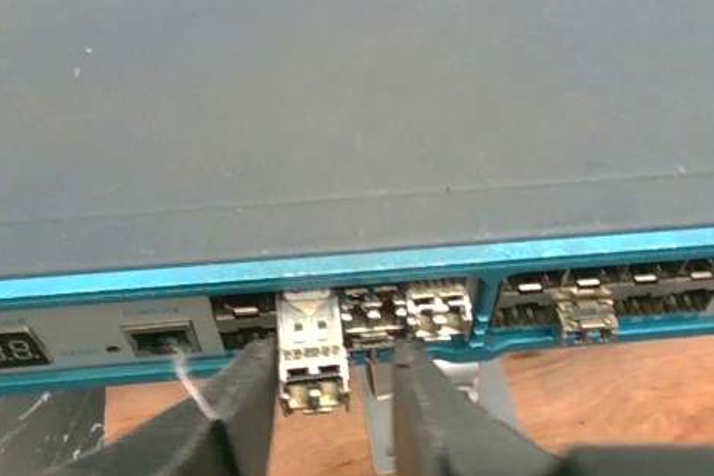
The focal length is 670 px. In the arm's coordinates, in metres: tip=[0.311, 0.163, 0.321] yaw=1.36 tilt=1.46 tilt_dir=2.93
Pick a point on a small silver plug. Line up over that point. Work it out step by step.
Small silver plug: at (311, 357)
Going straight down, the gripper lands at: (330, 355)
Error right in the image ≈ -0.003 m
Error up in the image ≈ -0.007 m
Image right, in the arm's axes = (cos(yaw), sin(yaw)) = (cos(1.36), sin(1.36)) = (0.209, 0.978)
Image up, in the arm's axes = (-sin(yaw), cos(yaw)) = (-0.978, 0.209)
Move = error right × image right + error up × image up = -0.003 × (0.209, 0.978) + (-0.007) × (-0.978, 0.209) = (0.006, -0.004) m
New position = tip + move = (0.311, 0.163) + (0.006, -0.004) = (0.317, 0.159) m
Distance to move = √(0.006² + (-0.004)²) = 0.007 m
Lined up before moving (within 0.02 m)? 0.007 < 0.02, so yes
